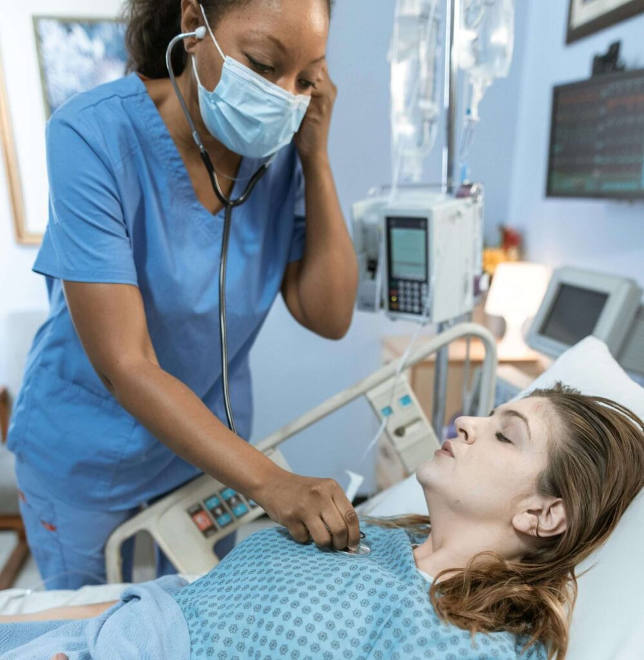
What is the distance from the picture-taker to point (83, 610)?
3.52 ft

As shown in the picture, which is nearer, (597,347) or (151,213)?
(151,213)

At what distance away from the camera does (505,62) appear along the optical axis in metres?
1.34

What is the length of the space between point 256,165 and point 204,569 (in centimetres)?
84

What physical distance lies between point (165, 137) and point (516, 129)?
6.26ft

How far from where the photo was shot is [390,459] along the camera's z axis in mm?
2350

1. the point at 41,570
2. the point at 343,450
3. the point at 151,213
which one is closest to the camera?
the point at 151,213

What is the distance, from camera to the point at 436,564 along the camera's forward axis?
968 millimetres

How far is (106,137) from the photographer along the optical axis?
102 cm

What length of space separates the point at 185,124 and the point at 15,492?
2.09 metres

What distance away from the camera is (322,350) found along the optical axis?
2.52 metres

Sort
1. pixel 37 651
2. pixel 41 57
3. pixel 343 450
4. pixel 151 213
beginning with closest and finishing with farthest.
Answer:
pixel 37 651 < pixel 151 213 < pixel 41 57 < pixel 343 450

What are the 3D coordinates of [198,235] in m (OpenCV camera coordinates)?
(-0.24, -0.18, 1.17)

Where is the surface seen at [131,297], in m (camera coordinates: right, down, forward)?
(-0.30, -0.05, 0.97)

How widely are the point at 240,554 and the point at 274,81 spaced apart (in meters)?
0.78

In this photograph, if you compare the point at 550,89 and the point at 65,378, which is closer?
the point at 65,378

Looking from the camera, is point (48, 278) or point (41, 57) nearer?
point (48, 278)

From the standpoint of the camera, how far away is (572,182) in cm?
212

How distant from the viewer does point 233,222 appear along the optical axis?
3.94ft

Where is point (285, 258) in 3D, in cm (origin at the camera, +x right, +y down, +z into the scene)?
(-8, -16, 132)

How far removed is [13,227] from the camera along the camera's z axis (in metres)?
2.40

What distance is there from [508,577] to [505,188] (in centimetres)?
208

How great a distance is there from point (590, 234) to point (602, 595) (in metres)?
1.58
